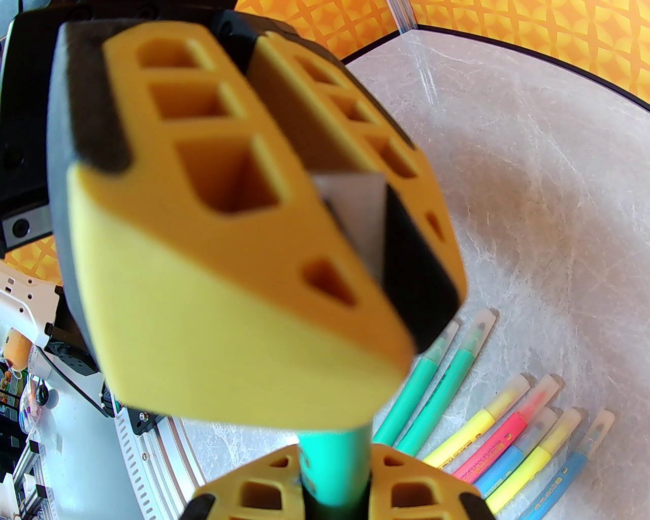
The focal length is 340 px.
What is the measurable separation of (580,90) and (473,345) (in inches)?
16.10

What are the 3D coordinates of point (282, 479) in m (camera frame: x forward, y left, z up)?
(0.068, 0.010, -0.046)

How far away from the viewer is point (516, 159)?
306mm

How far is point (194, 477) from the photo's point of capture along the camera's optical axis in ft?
0.91

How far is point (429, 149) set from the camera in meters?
0.36

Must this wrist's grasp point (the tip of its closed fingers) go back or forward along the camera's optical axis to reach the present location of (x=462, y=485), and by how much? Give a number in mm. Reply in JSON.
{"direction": "back", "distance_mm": 27}

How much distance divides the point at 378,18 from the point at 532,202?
23.03 inches

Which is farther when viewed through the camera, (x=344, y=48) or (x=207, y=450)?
(x=344, y=48)

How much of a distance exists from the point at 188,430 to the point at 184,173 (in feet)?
1.15

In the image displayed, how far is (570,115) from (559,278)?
0.25 meters

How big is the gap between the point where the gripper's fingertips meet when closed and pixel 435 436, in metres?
0.16

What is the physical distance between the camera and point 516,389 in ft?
0.68

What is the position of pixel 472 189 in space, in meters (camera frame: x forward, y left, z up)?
(0.312, -0.145, 0.089)

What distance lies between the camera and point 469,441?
20.1 centimetres

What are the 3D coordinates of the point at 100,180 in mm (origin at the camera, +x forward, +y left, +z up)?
(24, 20, 9)

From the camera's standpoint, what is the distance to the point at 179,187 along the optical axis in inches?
1.13

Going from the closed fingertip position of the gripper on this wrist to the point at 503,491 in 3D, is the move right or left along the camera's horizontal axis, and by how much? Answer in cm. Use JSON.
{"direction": "right", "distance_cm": 11.6}

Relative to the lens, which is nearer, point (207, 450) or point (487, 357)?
point (487, 357)

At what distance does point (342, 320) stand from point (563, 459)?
247 mm

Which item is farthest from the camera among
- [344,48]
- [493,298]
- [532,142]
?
[344,48]

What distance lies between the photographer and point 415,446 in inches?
8.53

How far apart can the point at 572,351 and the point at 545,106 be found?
31.8 cm

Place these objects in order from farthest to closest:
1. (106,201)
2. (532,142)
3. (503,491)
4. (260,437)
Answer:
(532,142), (260,437), (503,491), (106,201)

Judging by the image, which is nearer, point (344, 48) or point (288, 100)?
point (288, 100)

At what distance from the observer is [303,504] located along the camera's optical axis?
0.06 m

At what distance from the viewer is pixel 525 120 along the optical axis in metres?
0.33

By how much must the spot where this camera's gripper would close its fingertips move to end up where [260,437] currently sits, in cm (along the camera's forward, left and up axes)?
(18.4, 6.1, -9.1)
